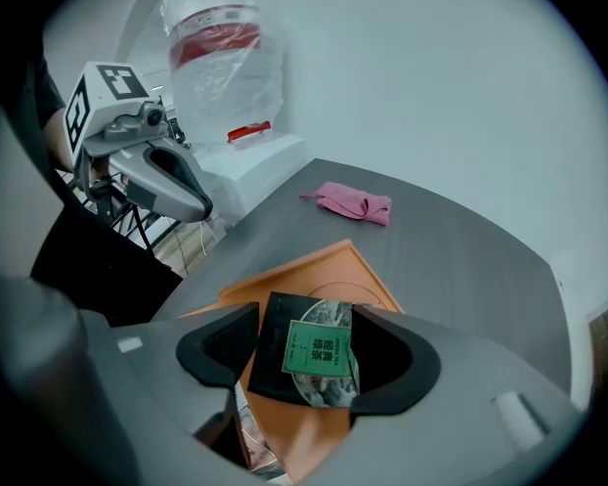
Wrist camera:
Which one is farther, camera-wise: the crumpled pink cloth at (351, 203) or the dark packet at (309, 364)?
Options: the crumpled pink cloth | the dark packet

the crumpled pink cloth

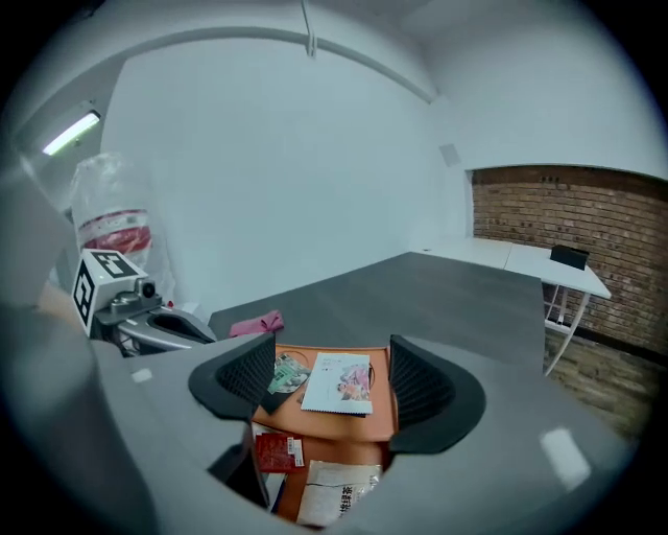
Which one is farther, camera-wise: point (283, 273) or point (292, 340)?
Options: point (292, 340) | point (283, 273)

point (283, 273)

